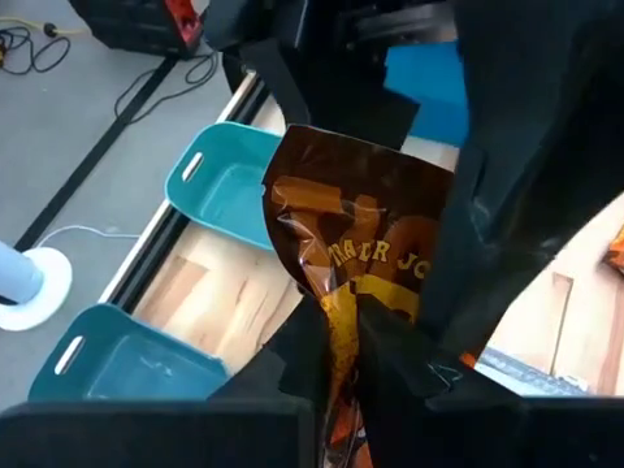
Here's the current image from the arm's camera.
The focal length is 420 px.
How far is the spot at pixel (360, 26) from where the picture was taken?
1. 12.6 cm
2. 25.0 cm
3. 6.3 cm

1

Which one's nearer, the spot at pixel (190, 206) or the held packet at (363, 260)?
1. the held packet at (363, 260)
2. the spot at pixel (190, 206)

1

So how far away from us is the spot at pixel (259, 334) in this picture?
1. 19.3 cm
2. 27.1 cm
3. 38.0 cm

3

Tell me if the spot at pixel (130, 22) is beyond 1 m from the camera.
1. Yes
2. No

1

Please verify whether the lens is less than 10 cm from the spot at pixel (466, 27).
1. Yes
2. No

1

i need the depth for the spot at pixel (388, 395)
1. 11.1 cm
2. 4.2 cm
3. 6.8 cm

3

